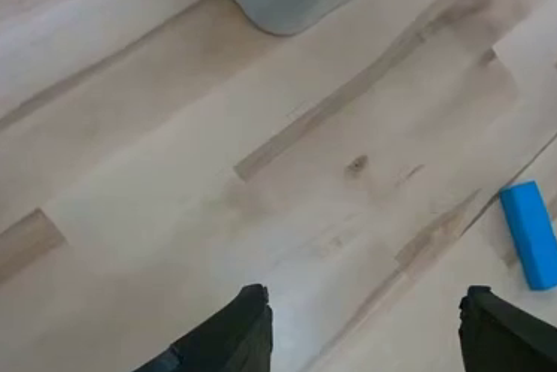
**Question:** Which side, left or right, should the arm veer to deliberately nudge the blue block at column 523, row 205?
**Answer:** right

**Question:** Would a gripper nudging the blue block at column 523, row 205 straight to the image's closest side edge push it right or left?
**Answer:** right

